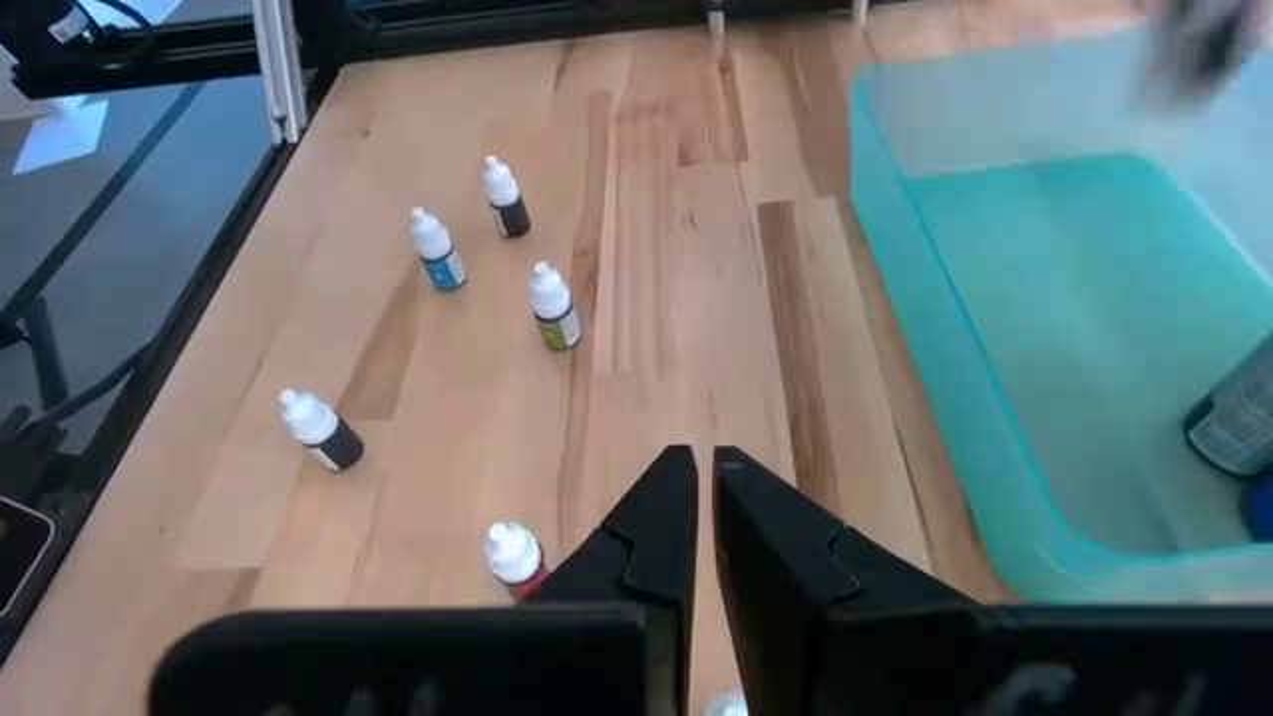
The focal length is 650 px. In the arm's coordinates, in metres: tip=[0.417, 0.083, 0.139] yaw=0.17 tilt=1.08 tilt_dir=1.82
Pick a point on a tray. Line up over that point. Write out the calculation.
Tray: at (1077, 299)
Where the gripper would land: (745, 693)
Error right in the picture ≈ 0.171 m
Error up in the picture ≈ 0.162 m
Picture right, in the arm's axes = (cos(yaw), sin(yaw)) = (cos(0.17), sin(0.17)) = (0.986, 0.169)
Picture up, in the arm's axes = (-sin(yaw), cos(yaw)) = (-0.169, 0.986)
Move = error right × picture right + error up × picture up = 0.171 × (0.986, 0.169) + 0.162 × (-0.169, 0.986) = (0.141, 0.189) m
Target = tip + move = (0.417, 0.083) + (0.141, 0.189) = (0.558, 0.272) m
Distance to move = √(0.141² + 0.189²) = 0.236 m
Lined up before the move (within 0.02 m)? 0.236 ≥ 0.02, so no
